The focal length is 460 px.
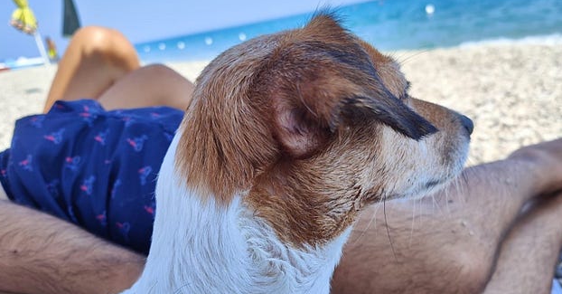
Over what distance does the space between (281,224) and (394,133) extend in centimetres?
37

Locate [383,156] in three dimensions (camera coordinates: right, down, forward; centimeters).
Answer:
(25, 2, 114)

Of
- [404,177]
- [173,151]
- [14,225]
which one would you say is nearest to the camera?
[173,151]

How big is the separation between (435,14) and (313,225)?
69.7 feet

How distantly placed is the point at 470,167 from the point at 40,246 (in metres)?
1.68

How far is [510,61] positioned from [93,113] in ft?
19.9

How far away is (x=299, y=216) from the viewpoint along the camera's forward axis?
3.41ft

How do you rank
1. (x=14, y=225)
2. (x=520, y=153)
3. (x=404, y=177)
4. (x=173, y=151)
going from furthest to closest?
(x=520, y=153) → (x=14, y=225) → (x=404, y=177) → (x=173, y=151)

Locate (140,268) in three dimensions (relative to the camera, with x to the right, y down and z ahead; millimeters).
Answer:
(-430, 371, 1426)

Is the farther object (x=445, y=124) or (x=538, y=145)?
(x=538, y=145)

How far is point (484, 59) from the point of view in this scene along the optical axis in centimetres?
701

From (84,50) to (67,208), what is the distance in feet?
4.85

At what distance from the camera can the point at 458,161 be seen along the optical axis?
1.40 meters

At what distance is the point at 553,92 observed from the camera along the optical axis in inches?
172

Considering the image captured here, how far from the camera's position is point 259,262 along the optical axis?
1.03 m

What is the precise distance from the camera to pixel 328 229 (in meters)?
1.08

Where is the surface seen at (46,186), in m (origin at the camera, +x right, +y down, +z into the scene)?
(-0.83, 0.14, 1.67)

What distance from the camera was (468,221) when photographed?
1693mm

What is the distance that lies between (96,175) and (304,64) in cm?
107

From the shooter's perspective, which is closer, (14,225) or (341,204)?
(341,204)

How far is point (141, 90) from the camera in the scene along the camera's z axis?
2.58 metres

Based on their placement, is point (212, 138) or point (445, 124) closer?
point (212, 138)

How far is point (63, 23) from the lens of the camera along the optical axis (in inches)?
458
